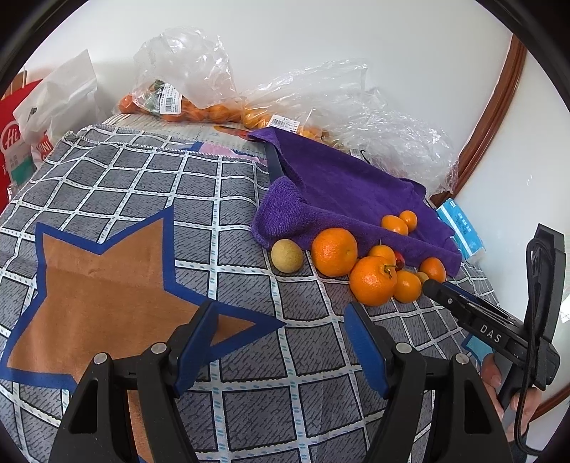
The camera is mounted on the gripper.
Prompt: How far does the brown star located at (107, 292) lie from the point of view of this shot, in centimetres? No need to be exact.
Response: Looks like 10 cm.

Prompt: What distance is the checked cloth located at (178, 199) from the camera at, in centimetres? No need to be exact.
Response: 17 cm, roughly.

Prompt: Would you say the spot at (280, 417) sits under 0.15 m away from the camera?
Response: Yes

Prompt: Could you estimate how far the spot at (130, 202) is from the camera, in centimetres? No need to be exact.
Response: I'd estimate 15 cm.

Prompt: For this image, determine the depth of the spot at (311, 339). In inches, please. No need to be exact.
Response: Around 5 in.

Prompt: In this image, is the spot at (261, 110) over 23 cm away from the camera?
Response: Yes

